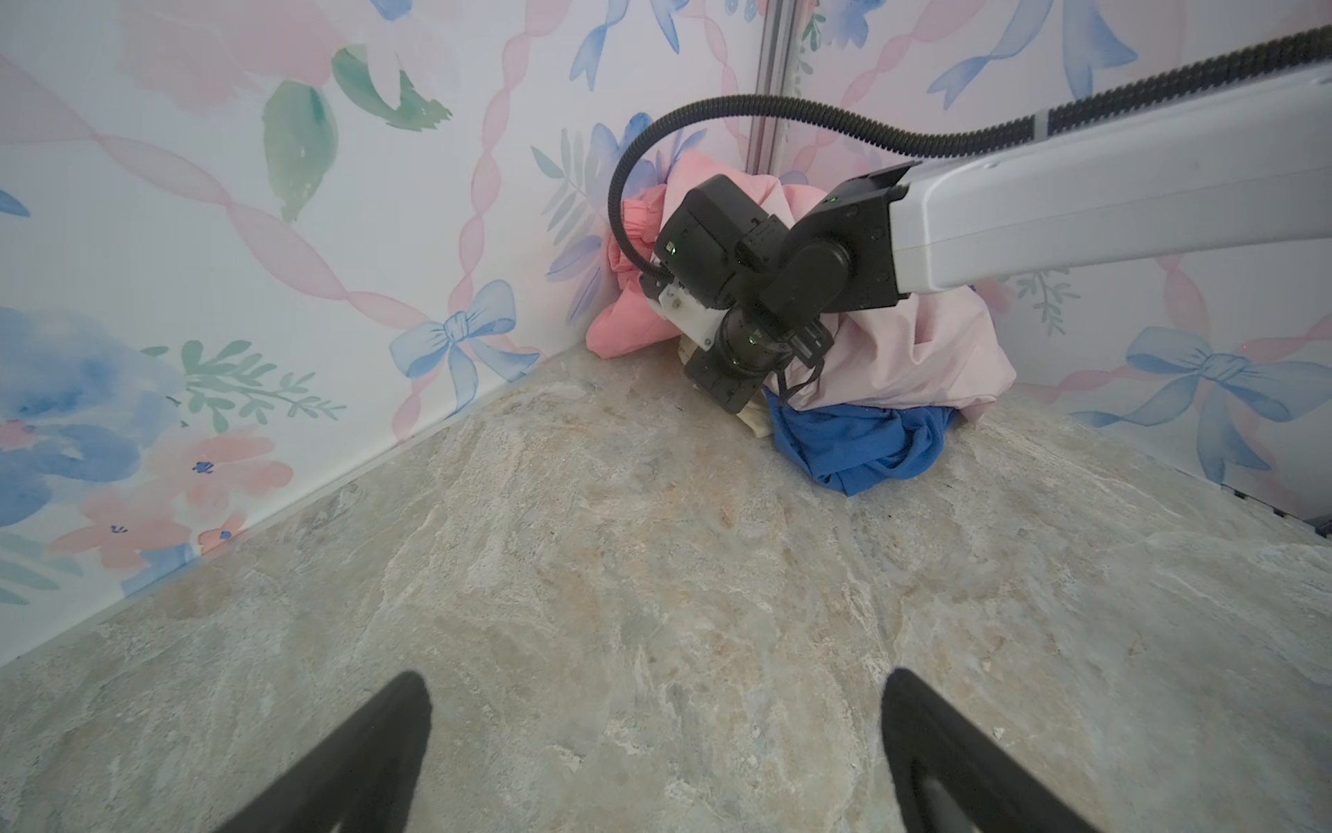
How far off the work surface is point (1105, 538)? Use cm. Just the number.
0.0
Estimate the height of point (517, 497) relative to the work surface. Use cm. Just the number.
0.0
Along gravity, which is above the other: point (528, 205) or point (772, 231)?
point (772, 231)
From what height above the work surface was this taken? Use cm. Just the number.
36.3
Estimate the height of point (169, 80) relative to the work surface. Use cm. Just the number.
29.4
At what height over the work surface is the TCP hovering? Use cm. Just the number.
26.0
